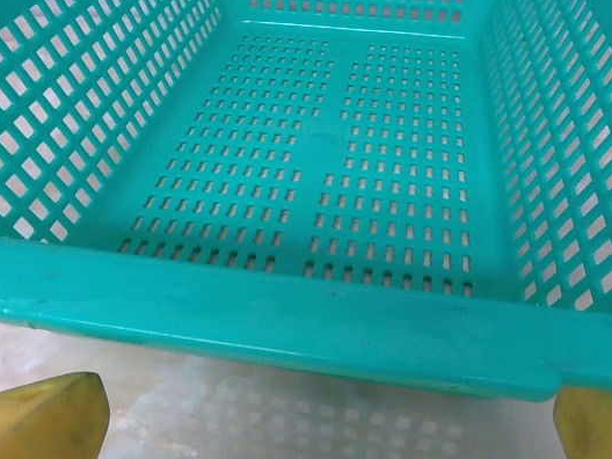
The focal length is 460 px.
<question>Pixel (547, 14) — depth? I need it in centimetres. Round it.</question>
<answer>Around 22 centimetres.</answer>
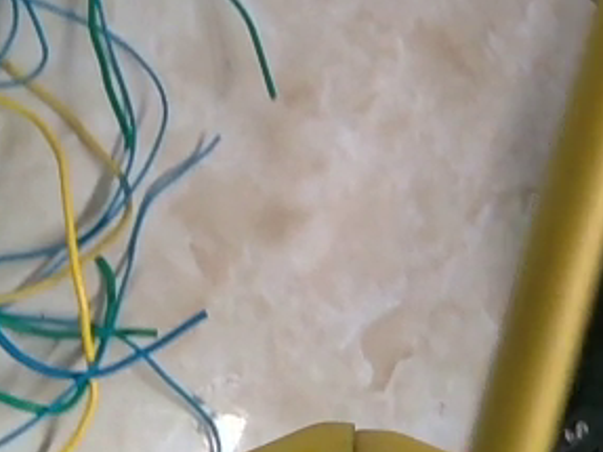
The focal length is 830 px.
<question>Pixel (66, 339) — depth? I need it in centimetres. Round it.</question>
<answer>Around 31 centimetres.</answer>
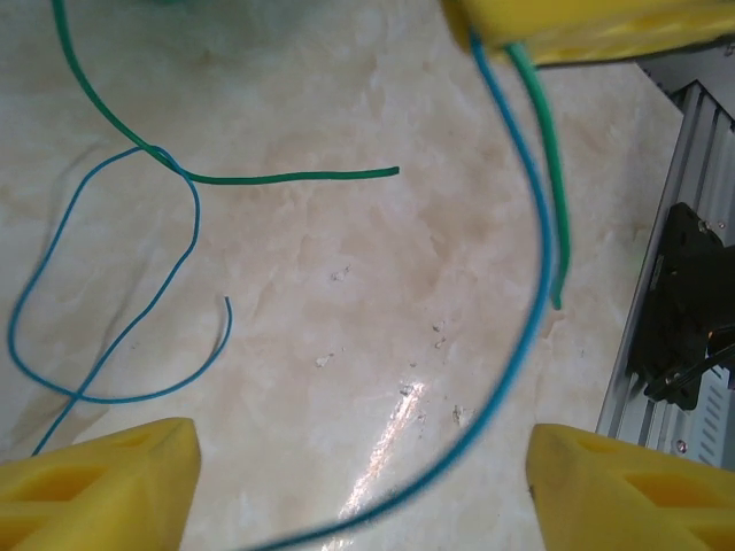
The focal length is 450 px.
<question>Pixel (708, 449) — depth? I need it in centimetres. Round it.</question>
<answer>Around 36 centimetres.</answer>
